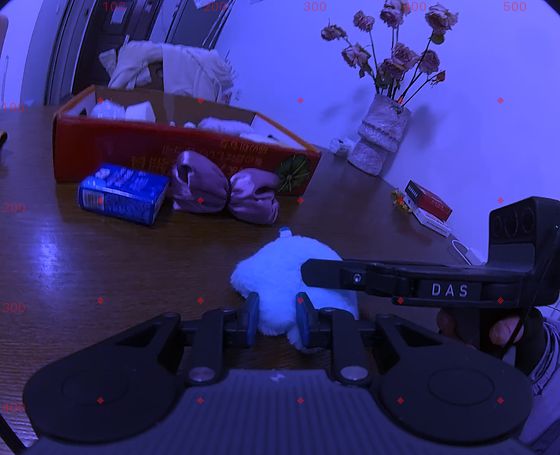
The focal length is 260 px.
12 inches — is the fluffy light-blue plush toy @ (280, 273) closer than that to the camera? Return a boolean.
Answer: true
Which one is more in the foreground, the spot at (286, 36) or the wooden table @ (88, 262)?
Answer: wooden table @ (88, 262)
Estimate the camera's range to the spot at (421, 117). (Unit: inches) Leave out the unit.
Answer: 26.0
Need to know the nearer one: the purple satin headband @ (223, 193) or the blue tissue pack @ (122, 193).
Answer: blue tissue pack
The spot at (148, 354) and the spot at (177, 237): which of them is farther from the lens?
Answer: spot at (177, 237)
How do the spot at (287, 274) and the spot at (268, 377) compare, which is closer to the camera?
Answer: spot at (268, 377)
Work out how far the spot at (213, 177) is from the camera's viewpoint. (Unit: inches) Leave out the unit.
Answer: 8.8
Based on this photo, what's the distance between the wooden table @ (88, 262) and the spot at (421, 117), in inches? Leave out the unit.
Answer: 33.7
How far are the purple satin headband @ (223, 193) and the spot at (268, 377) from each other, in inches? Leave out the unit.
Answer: 7.8
